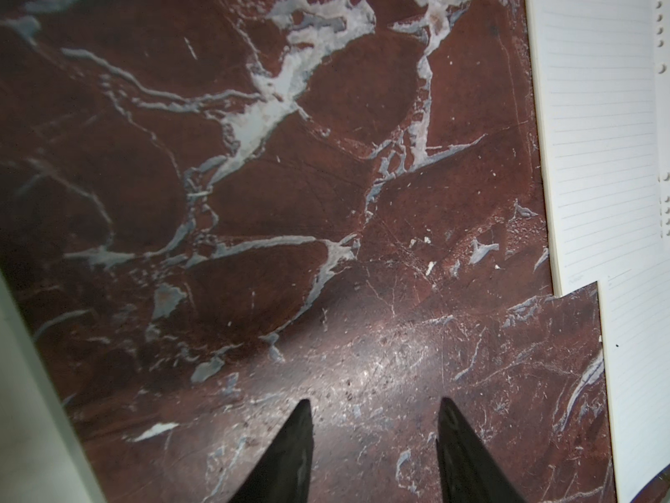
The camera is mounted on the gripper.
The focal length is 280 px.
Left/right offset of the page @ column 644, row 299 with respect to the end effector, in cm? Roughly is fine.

Right: 25cm

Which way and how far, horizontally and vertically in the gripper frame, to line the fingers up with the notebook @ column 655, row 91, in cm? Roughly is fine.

Right: 25cm, up: 9cm

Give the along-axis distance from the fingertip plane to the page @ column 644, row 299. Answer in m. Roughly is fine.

Around 0.15m

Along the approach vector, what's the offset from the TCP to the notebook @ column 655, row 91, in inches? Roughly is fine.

Around 8in

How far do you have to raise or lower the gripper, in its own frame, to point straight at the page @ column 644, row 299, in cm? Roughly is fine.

Down: 6cm

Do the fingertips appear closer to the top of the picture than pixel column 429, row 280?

No

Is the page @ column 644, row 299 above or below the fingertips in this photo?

Above

